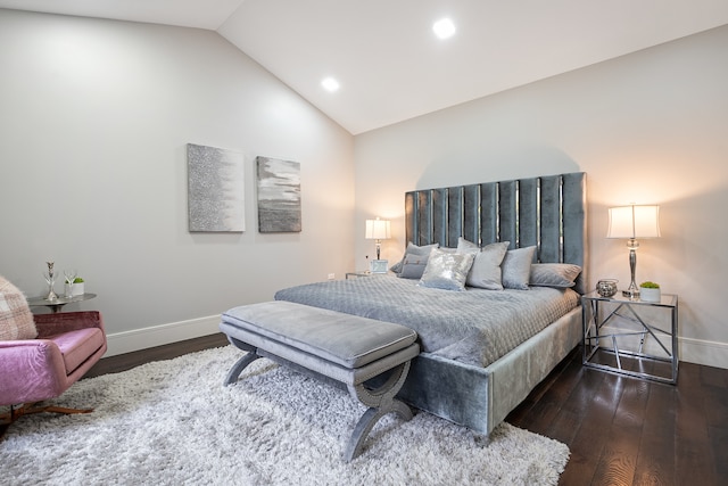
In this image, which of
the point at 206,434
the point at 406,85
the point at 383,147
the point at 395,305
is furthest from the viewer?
the point at 383,147

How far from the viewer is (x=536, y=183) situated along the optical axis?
342cm

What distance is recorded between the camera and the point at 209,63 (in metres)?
3.75

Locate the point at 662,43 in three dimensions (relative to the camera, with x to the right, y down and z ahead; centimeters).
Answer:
(246, -164, 282)

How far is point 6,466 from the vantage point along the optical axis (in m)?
1.60

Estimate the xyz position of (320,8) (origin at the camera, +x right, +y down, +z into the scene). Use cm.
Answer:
(-40, -216, 316)

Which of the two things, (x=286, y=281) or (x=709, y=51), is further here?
(x=286, y=281)

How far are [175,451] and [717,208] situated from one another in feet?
13.1

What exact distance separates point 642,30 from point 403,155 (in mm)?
2625

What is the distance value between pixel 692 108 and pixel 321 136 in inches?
153

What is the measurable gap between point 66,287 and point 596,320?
4.53 m

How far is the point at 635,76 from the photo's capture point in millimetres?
2957

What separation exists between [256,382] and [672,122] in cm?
386

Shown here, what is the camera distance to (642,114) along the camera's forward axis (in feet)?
9.64

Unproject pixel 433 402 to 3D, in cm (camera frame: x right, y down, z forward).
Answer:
(38, 88, 189)

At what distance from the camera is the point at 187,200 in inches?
141

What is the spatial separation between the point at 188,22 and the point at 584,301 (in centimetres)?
455

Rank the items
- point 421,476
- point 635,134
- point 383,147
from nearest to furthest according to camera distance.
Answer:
point 421,476
point 635,134
point 383,147

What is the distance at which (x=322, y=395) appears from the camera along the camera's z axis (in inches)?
87.8

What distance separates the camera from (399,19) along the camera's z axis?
309cm

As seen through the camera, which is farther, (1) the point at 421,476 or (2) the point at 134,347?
(2) the point at 134,347

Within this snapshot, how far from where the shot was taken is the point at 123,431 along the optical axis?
1.86 metres

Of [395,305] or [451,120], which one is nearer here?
[395,305]
